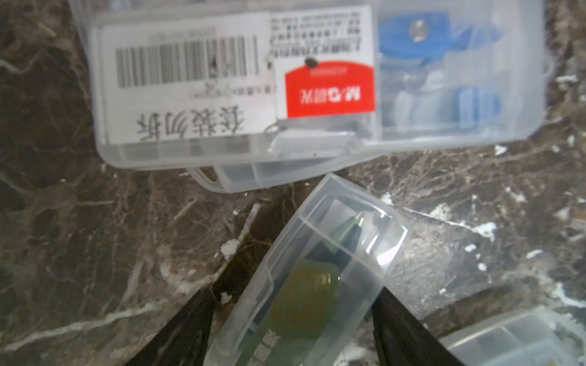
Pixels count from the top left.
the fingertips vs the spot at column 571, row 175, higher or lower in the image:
lower
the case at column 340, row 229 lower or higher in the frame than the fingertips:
higher
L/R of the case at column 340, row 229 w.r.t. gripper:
right
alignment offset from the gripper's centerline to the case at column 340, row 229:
right 0.9in and up 1.1in
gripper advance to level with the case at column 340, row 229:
0.5in
